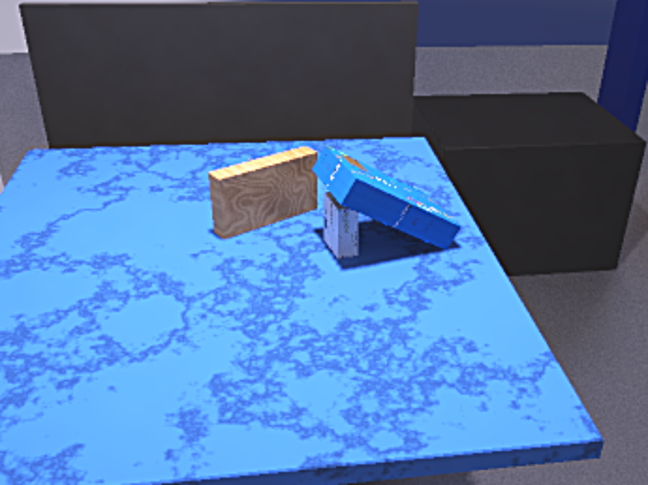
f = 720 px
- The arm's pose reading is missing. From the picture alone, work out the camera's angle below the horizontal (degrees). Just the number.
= 30
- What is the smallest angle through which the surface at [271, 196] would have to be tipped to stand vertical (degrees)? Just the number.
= 0
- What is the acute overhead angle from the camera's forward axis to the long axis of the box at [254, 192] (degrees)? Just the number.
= 54
